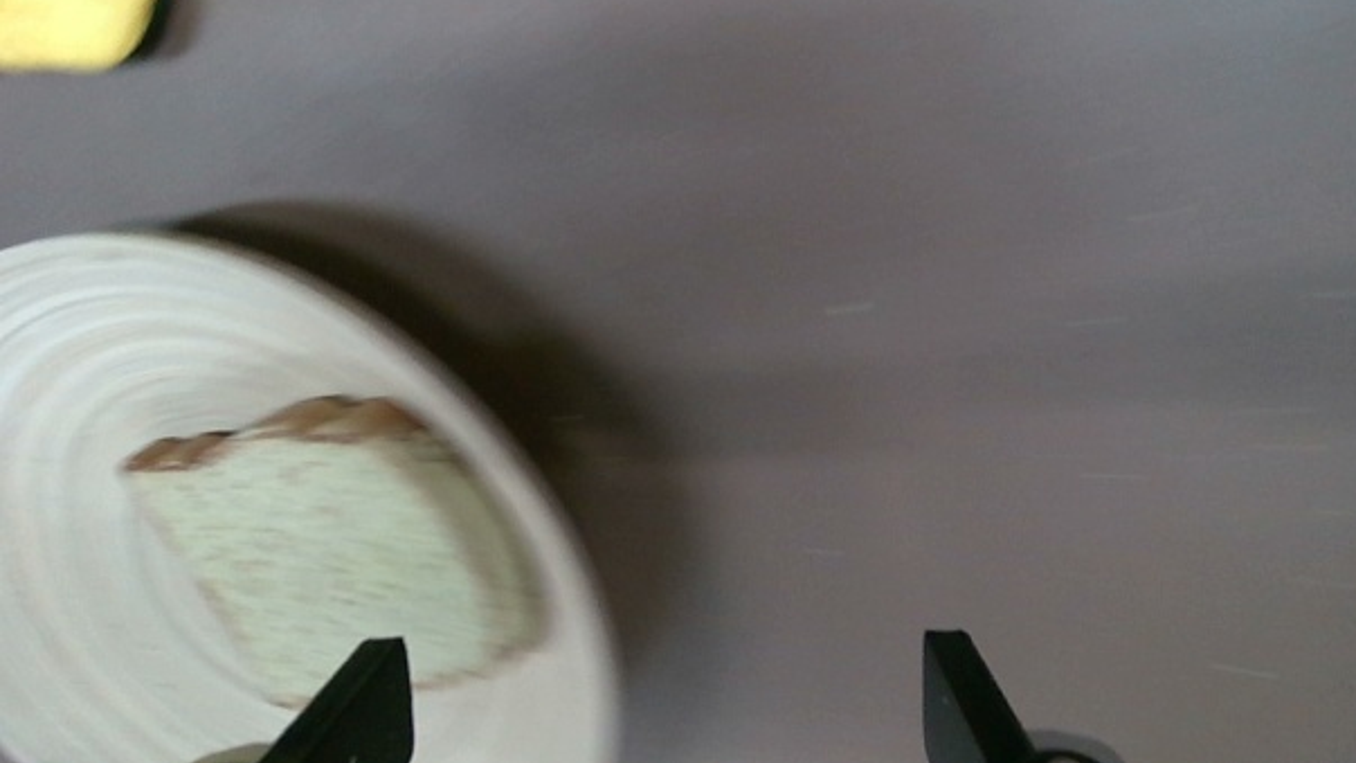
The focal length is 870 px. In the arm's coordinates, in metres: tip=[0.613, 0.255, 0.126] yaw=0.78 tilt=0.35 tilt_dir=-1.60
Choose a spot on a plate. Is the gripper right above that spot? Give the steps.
Plate: at (138, 338)
Where the gripper would land: (787, 385)
Offset right in the image ≈ -0.221 m
Offset up in the image ≈ 0.010 m
Image right, in the arm's axes = (cos(yaw), sin(yaw)) = (cos(0.78), sin(0.78)) = (0.711, 0.703)
Image up, in the arm's axes = (-sin(yaw), cos(yaw)) = (-0.703, 0.711)
Move = offset right · image right + offset up · image up = -0.221 · (0.711, 0.703) + 0.010 · (-0.703, 0.711) = (-0.164, -0.148) m
Target = tip + move = (0.613, 0.255) + (-0.164, -0.148) = (0.449, 0.107) m
Distance to move = √((-0.164)² + (-0.148)²) = 0.221 m
Lined up (within 0.02 m)? 0.221 ≥ 0.02, so no
